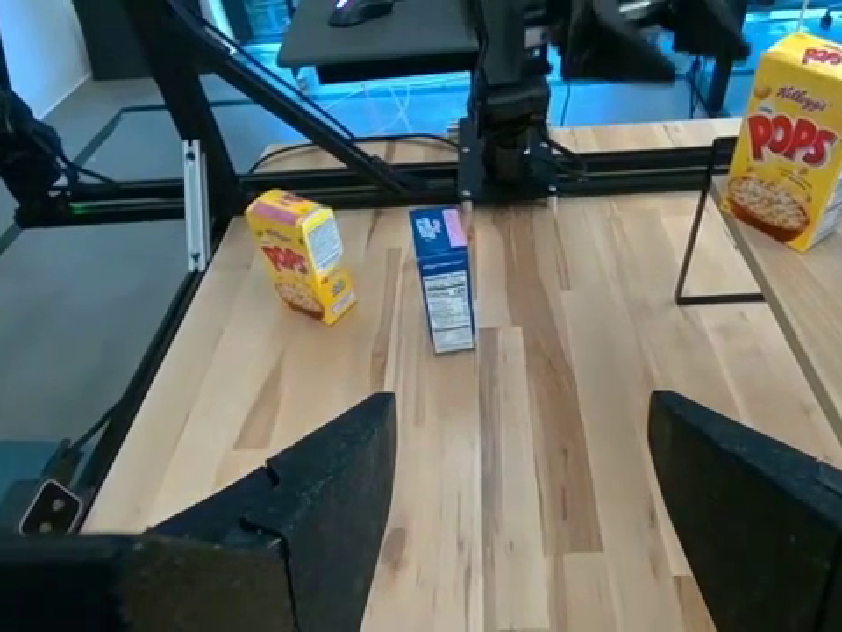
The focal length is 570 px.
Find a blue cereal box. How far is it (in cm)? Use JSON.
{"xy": [435, 222], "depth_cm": 49.7}
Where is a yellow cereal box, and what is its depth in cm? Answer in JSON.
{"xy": [825, 85], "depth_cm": 33.4}
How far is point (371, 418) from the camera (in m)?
0.092
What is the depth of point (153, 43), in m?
0.584
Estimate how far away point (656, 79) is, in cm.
34.0
